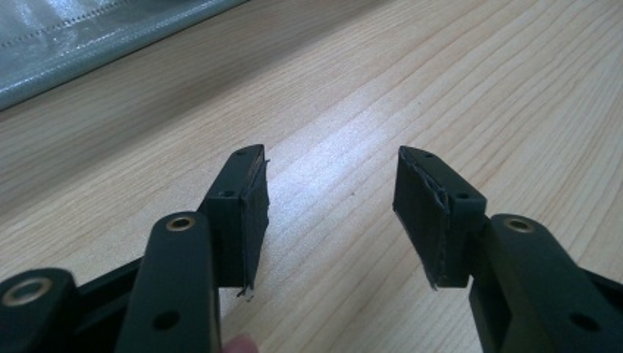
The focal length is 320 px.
Tell me: the spot at pixel (24,268) or the spot at pixel (290,102), which is nearer the camera? Reply in plain English.
Of the two, the spot at pixel (24,268) and the spot at pixel (290,102), the one nearest the camera is the spot at pixel (24,268).

When you look at this photo, can you tell me which of the two, the spot at pixel (457,243) or the spot at pixel (437,312), is positioned farther away from the camera that took it? Reply in plain English.
In terms of distance to the camera, between the spot at pixel (457,243) and the spot at pixel (437,312) the larger belongs to the spot at pixel (437,312).

How far apart are the spot at pixel (397,266) and the wooden table at (441,88) in real space, point to point? Reply in plain English.
The spot at pixel (397,266) and the wooden table at (441,88) are 9.8 cm apart.

